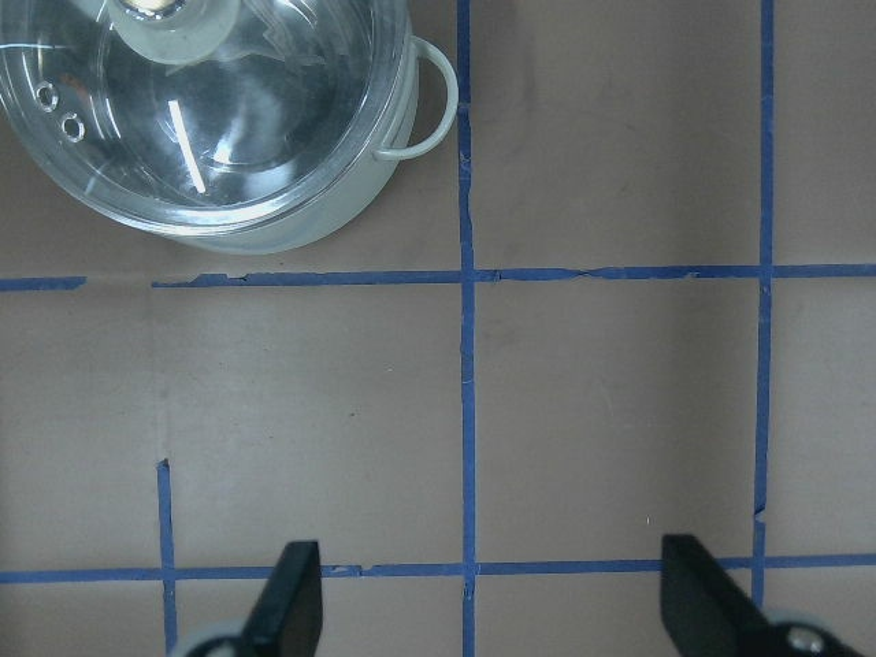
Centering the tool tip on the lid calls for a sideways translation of 18.0cm to the left.
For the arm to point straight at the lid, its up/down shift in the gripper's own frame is 17.4cm up.
